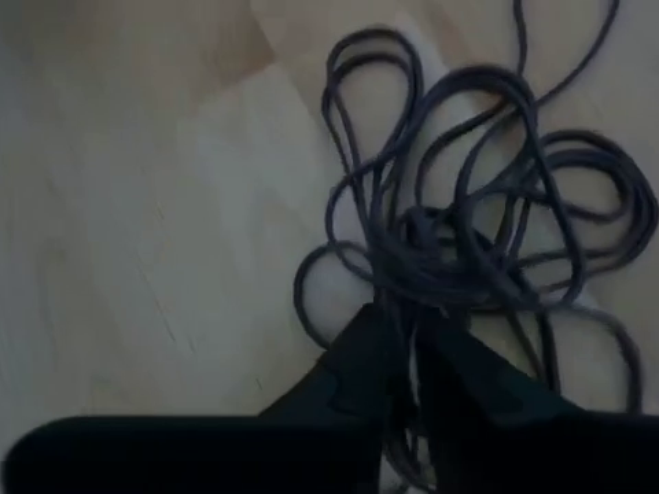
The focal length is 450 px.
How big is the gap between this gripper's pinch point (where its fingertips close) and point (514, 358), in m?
0.038

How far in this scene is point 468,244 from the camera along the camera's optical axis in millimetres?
120

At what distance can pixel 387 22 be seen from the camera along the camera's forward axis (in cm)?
13.8

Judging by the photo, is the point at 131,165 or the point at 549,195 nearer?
the point at 549,195

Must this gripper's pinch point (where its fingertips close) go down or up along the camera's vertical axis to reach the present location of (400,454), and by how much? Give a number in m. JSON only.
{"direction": "down", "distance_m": 0.035}

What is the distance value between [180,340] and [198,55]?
93mm

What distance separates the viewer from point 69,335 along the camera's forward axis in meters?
0.147

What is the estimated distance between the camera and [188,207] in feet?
0.472

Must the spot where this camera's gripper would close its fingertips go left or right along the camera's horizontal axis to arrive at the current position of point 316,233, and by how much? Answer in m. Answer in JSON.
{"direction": "left", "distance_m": 0.021}

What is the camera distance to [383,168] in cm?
13.2

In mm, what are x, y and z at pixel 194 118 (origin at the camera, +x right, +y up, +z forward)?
(-44, 42, 147)

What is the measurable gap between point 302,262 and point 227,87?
0.063 metres

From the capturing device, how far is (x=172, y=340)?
0.139 metres

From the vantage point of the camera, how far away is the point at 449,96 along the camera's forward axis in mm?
131

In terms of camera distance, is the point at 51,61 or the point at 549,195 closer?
the point at 549,195

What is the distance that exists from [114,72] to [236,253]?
7.8 cm

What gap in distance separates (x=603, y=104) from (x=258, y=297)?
11.4cm

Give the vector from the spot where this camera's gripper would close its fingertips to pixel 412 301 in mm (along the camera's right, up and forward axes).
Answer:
(6, 4, 16)

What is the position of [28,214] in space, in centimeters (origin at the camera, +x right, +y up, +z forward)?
(-10.1, 1.1, 15.5)

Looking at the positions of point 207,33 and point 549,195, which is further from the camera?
point 207,33

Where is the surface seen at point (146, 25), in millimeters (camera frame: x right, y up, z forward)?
(-62, 75, 155)

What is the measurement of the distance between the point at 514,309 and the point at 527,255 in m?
0.016

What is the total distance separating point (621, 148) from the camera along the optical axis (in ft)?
0.390

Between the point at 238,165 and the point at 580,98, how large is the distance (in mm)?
104

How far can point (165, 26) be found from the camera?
0.504 ft
